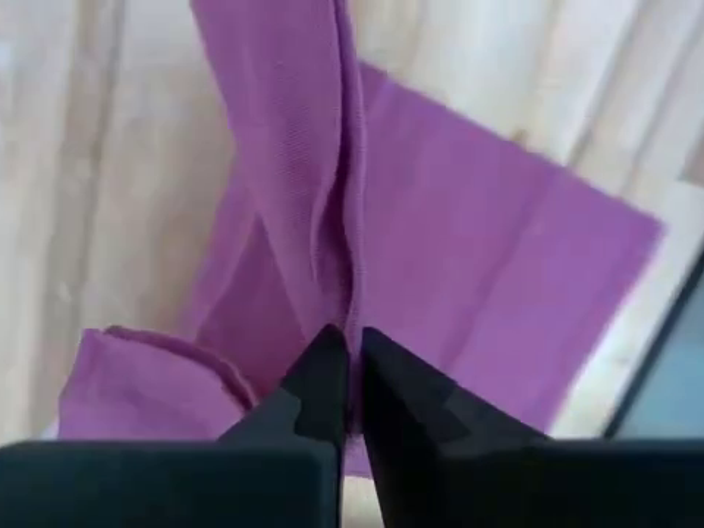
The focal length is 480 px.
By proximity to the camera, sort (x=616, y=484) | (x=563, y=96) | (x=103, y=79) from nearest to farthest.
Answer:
(x=616, y=484) < (x=103, y=79) < (x=563, y=96)

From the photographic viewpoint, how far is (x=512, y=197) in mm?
310

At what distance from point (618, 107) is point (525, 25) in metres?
0.081

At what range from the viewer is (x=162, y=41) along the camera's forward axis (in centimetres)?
21.9

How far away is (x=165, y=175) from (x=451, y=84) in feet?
0.547

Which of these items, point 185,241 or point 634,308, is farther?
point 634,308

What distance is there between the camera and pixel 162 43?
21.9 cm

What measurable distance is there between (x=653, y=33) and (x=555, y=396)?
0.842 ft

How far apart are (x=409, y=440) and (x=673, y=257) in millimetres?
380

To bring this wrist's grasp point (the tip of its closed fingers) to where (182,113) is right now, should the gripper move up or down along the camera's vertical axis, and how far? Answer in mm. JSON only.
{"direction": "up", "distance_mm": 96}

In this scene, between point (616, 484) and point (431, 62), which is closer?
point (616, 484)

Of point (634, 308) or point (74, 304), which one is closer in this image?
point (74, 304)

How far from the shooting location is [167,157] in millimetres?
239

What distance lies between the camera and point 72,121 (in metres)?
0.218

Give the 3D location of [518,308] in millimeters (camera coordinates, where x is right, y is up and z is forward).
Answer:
(115, -31, 341)

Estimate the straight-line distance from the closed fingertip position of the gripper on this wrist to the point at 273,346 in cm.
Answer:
17.0

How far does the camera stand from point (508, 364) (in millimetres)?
355

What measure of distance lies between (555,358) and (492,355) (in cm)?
5.6

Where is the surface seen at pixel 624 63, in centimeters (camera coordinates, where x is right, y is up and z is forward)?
(15.9, 11.8, 29.2)

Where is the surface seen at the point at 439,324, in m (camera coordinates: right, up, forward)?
(0.058, -0.041, 0.327)

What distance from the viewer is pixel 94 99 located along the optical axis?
0.715 ft

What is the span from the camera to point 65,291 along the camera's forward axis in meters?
0.247

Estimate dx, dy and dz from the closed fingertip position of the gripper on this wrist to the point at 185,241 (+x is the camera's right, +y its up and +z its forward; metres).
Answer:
(-0.094, 0.033, 0.148)

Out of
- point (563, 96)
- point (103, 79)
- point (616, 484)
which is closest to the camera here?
point (616, 484)

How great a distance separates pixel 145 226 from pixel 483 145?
0.201m

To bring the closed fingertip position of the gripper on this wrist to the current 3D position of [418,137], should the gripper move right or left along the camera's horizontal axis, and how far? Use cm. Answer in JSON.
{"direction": "right", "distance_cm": 3.7}

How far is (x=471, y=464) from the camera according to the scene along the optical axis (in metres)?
0.051
